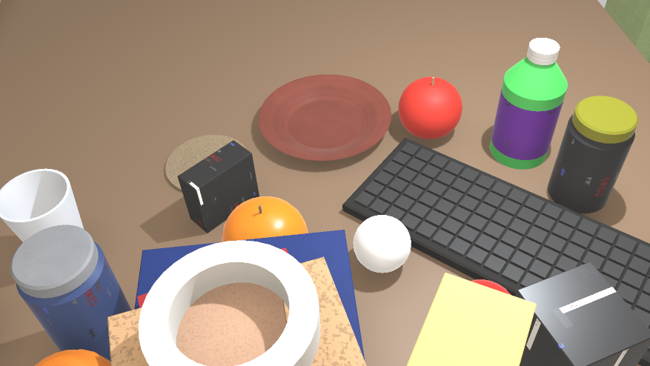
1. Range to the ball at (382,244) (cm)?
57.8 cm.
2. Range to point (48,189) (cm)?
62.6 cm.
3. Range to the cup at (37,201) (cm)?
63.0 cm.
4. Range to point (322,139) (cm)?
75.1 cm.
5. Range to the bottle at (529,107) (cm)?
64.5 cm.
